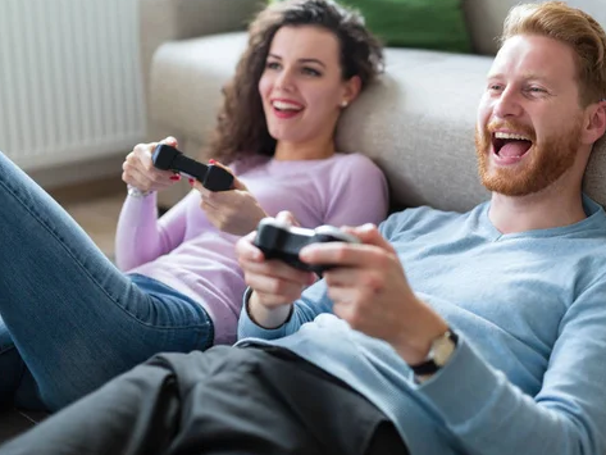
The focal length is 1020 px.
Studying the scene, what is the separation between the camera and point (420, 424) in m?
1.15

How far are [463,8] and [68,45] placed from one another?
1184mm

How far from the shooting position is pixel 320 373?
1189 millimetres

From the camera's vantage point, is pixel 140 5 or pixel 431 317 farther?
pixel 140 5

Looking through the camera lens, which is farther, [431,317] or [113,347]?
[113,347]

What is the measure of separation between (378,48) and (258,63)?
244mm

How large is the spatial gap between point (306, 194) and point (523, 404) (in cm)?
82

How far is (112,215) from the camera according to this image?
9.69 feet

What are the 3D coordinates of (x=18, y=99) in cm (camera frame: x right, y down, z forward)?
(-82, -37, 293)

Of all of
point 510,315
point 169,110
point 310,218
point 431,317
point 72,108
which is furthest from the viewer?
point 72,108

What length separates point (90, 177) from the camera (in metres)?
3.27

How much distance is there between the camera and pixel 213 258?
1.74 m

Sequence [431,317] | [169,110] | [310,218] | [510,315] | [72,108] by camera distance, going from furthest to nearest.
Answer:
[72,108]
[169,110]
[310,218]
[510,315]
[431,317]

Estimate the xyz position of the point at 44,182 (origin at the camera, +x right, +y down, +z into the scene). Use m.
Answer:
(-0.81, -0.14, 3.17)

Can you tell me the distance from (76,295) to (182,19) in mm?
1300

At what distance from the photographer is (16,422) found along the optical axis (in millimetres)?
1713

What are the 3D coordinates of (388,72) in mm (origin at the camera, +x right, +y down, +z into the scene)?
(177, -320, 2092)

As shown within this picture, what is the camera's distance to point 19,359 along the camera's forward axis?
171 centimetres

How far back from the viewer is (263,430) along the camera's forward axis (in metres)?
1.09

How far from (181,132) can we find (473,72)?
882mm

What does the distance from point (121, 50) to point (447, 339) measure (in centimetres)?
227

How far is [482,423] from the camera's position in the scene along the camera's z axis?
1.07 meters

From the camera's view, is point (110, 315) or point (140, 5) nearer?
point (110, 315)
